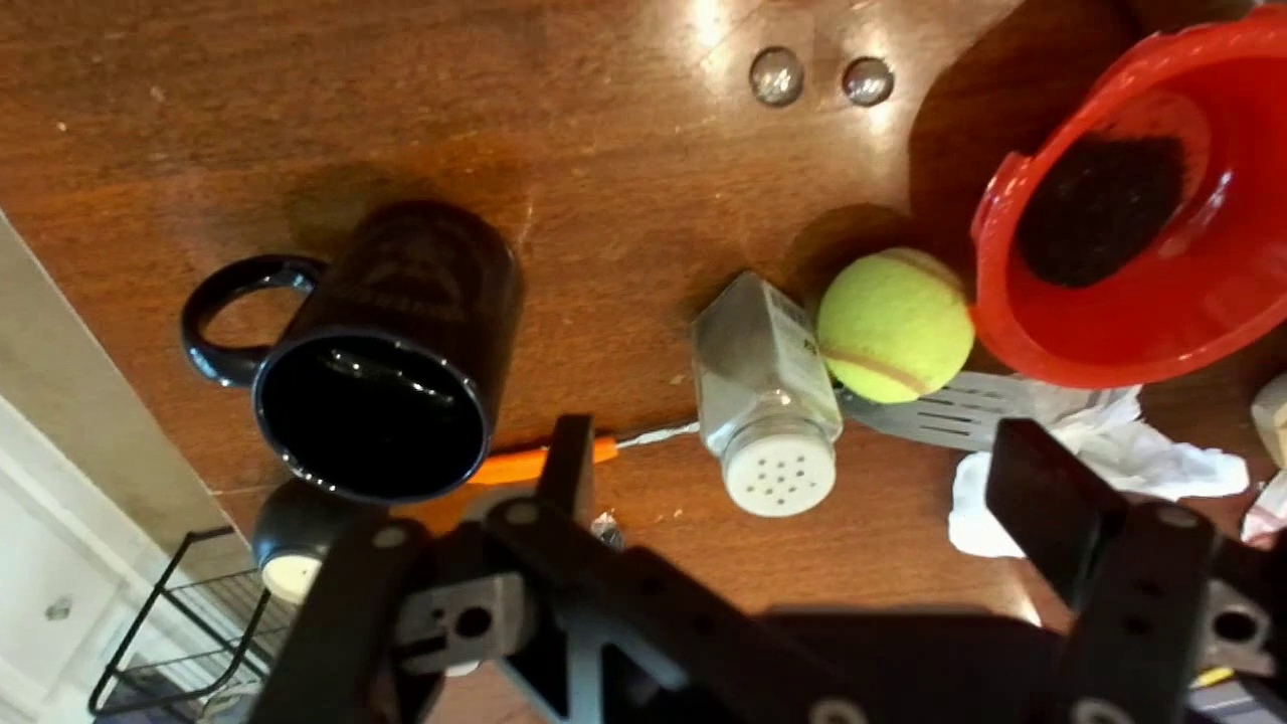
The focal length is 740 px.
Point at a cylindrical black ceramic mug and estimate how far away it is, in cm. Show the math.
Pixel: (377, 380)
Edge pixels: (253, 409), (519, 313)
Apparent size = √((519 - 253)² + (409 - 313)²) = 283 px
Real size ≈ 10.4 cm
Depth = focal length · real size / apparent size = 740 · 10.4 / 283 = 27.2 cm
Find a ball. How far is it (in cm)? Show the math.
Pixel: (896, 328)
Edge pixels: (875, 253), (912, 400)
Apparent size = √((912 - 875)² + (400 - 253)²) = 152 px
Real size ≈ 6.1 cm
Depth = focal length · real size / apparent size = 740 · 6.1 / 152 = 29.7 cm
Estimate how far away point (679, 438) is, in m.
0.396
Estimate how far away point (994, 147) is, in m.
0.300
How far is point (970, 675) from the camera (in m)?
0.085
